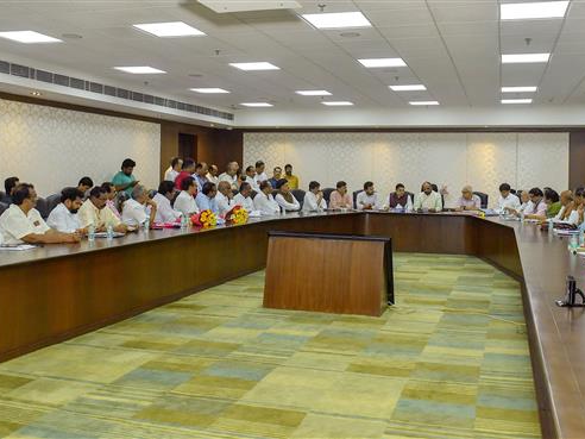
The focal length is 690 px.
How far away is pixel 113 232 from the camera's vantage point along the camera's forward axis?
6.79 metres

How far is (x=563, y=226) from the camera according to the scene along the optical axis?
28.8 ft

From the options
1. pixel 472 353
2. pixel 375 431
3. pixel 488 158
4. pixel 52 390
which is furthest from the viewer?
pixel 488 158

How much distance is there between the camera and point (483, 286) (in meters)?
8.30

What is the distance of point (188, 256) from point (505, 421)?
14.1 ft

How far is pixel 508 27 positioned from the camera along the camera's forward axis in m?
7.44

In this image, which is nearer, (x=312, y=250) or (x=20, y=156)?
(x=312, y=250)

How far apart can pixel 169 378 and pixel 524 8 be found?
16.2 feet

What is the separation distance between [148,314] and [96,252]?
1.00m

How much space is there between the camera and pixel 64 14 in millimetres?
7268

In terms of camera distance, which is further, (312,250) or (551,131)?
(551,131)

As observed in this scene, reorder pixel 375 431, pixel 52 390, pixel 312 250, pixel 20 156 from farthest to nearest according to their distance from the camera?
pixel 20 156
pixel 312 250
pixel 52 390
pixel 375 431

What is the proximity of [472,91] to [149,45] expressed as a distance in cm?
651

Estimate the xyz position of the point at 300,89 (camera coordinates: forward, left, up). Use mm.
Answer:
(12947, -148, 2448)

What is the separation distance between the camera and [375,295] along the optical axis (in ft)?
20.8

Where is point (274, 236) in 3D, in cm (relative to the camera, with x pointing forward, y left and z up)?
(681, 18, -17)

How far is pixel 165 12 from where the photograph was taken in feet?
23.4

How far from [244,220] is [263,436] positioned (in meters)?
5.65

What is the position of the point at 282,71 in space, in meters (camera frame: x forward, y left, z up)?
(10.83, 0.16, 2.33)

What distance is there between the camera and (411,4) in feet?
21.5

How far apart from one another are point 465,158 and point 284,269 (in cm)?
1134

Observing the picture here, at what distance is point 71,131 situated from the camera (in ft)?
41.3

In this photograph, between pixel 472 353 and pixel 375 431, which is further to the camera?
pixel 472 353
